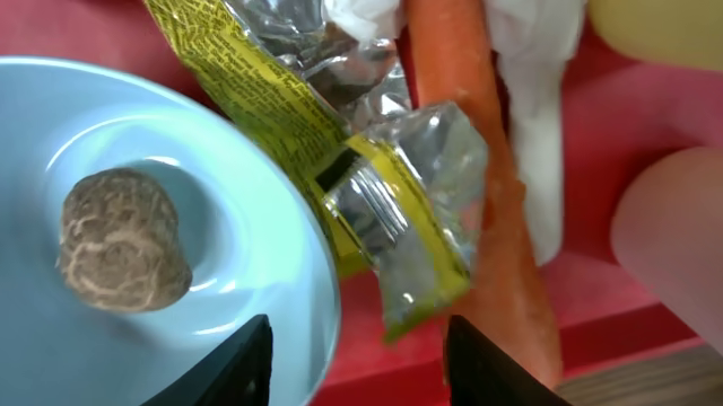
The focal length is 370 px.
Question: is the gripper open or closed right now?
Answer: it's open, with a clear gap between the two black fingers.

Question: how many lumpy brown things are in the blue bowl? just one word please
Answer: one

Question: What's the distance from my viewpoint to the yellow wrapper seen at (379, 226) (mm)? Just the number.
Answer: 86

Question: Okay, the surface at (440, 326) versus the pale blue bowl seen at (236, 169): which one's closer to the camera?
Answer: pale blue bowl seen at (236, 169)

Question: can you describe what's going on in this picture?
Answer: a gripper with two black fingers is over a red surface with a mix of things on it. there's a light blue bowl holding a lumpy brown object, a crumpled yellow and silver wrapper, and a long orange item that looks like a carrot. some white and pale rounded things are partly in view too.

